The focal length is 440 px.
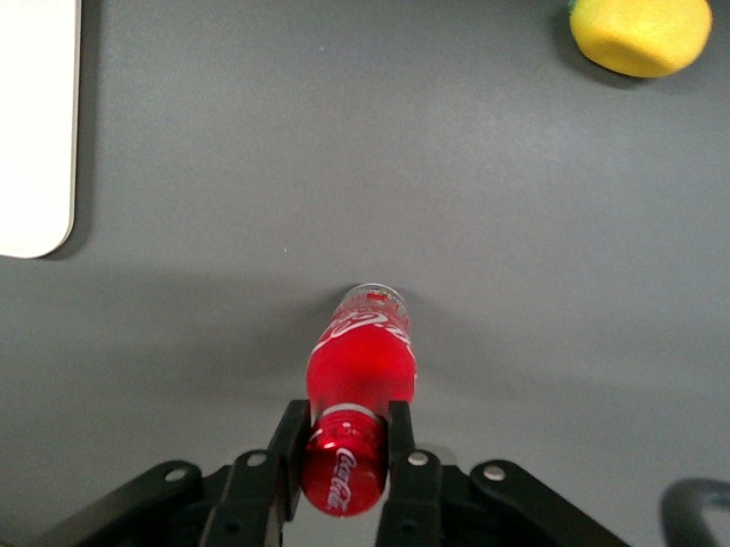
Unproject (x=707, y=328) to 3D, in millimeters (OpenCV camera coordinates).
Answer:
(269, 44, 346)

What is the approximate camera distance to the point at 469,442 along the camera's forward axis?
1.174ft

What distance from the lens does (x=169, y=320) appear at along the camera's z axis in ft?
1.095

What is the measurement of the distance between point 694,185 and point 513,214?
13.8cm

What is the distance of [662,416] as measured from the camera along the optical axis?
35.8cm

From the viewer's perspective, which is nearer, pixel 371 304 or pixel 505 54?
pixel 371 304

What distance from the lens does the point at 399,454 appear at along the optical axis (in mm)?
113

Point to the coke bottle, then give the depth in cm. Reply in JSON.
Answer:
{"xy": [359, 370], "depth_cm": 17.0}

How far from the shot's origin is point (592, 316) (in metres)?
0.342

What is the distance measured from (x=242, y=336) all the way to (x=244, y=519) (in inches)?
10.53

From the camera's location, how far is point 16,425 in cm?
34.6

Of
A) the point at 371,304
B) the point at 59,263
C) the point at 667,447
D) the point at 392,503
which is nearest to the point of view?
the point at 392,503

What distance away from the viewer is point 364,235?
1.070 feet

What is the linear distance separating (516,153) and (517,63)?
0.062 meters

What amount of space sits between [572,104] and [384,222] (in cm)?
15.9

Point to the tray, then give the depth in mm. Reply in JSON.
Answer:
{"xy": [33, 127], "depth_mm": 306}

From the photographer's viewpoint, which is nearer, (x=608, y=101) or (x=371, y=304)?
(x=371, y=304)

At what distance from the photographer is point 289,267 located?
32.9cm

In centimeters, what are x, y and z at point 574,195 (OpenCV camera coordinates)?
(15.2, -5.9, 32.5)
